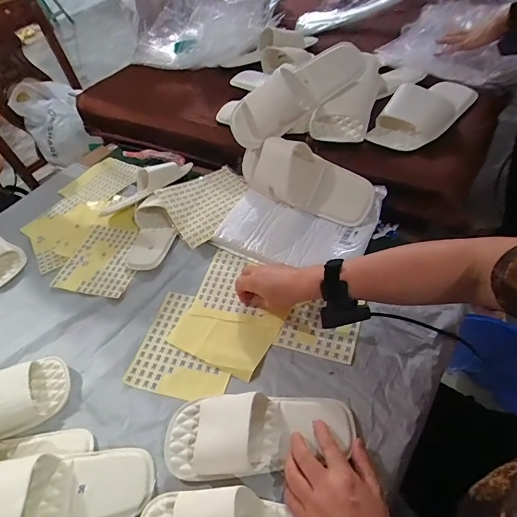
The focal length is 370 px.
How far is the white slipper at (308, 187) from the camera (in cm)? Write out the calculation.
Edge pixels: (245, 151), (371, 209)
Real size across the view ≈ 26.4 cm
Size in the image = sqrt((371 - 245)^2 + (209 - 151)^2) = 139 px
Distance = focal length * real size / size in the image = 370 * 26.4 / 139 = 70.3 cm
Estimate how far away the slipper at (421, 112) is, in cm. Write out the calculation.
Edge pixels: (365, 139), (477, 93)
Real size across the view ≈ 22.7 cm
Size in the image = sqrt((477 - 365)^2 + (139 - 93)^2) = 121 px
Distance = focal length * real size / size in the image = 370 * 22.7 / 121 = 69.4 cm
